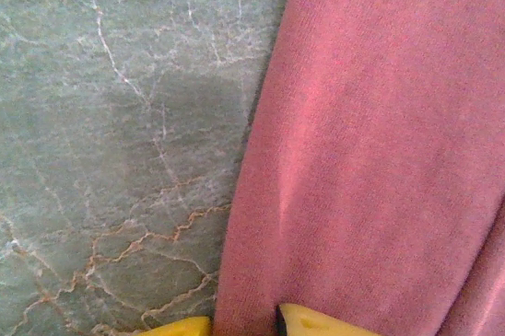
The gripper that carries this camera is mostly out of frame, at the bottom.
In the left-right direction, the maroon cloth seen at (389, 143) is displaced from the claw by 1.5 inches right.
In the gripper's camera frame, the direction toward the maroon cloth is up.
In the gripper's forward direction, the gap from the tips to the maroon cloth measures 0.8 inches.
